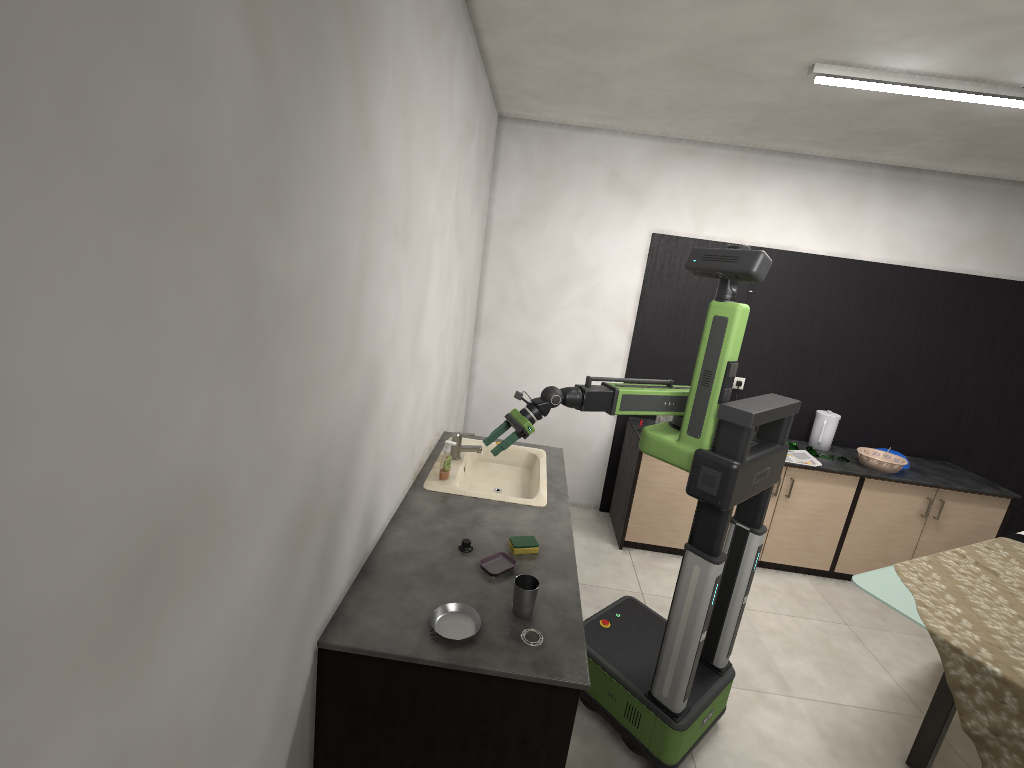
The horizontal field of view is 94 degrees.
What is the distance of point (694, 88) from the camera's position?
2.308 metres

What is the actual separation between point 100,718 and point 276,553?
1.231 ft

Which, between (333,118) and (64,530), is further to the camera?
(333,118)

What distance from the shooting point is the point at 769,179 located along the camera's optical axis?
3.134 meters

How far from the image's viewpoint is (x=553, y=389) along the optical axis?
1556mm

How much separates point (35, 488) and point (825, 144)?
3.671 meters

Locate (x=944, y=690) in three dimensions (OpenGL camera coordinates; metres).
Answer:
(1.678, -1.189, -1.856)

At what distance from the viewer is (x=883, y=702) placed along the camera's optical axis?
226.6 cm

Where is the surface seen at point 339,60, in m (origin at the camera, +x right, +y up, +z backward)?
(-0.321, 0.602, -0.890)

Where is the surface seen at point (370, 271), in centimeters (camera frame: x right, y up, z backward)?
(-35.7, 28.4, -120.7)

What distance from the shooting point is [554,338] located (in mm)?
3464

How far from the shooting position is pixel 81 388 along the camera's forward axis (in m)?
0.465

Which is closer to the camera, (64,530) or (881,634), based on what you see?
(64,530)

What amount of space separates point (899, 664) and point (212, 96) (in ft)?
11.812

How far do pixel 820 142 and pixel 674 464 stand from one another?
2.429 meters

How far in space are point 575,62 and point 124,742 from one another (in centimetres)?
262.0

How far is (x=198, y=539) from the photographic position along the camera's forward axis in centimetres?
67.6

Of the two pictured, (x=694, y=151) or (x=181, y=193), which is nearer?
(x=181, y=193)

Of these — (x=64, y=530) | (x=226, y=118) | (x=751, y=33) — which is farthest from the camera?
(x=751, y=33)

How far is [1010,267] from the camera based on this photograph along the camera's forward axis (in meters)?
3.169

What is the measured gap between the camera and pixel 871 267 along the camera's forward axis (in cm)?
320.3

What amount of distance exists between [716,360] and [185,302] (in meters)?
1.412

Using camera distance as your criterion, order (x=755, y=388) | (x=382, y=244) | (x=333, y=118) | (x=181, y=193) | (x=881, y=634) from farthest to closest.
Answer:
(x=755, y=388), (x=881, y=634), (x=382, y=244), (x=333, y=118), (x=181, y=193)
